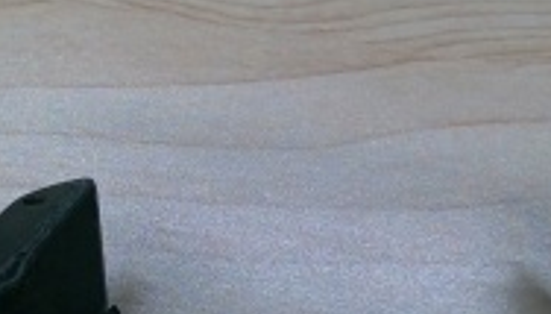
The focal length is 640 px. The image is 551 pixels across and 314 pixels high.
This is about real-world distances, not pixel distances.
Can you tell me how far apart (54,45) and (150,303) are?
0.06 meters

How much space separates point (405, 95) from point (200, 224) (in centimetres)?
4.7

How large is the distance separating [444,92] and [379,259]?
0.04 metres

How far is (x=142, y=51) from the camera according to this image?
13.0 cm

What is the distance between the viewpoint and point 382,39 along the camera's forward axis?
13.1 centimetres

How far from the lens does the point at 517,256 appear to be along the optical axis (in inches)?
4.20

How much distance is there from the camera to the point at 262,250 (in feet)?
0.35

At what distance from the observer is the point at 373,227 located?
11.0 cm

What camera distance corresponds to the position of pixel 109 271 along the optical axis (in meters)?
0.11

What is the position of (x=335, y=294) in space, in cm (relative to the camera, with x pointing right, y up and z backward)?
(1.0, -2.3, -10.3)

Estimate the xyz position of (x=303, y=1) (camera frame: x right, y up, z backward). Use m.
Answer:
(0.006, 0.033, -0.137)

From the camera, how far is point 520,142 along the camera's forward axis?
0.12m

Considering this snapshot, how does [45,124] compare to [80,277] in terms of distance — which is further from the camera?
[45,124]

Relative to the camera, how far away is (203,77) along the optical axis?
0.13 meters

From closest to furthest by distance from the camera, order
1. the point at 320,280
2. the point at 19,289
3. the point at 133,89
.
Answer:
the point at 19,289 → the point at 320,280 → the point at 133,89

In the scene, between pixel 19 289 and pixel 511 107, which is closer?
pixel 19 289

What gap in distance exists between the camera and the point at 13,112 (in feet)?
0.40

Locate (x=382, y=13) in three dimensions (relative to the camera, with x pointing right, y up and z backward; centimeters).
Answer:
(2.2, 3.0, -13.5)

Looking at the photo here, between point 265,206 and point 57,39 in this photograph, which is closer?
point 265,206

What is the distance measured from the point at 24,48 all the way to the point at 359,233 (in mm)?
77

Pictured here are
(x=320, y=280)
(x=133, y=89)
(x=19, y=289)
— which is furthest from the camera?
(x=133, y=89)

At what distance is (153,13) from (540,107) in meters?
0.08
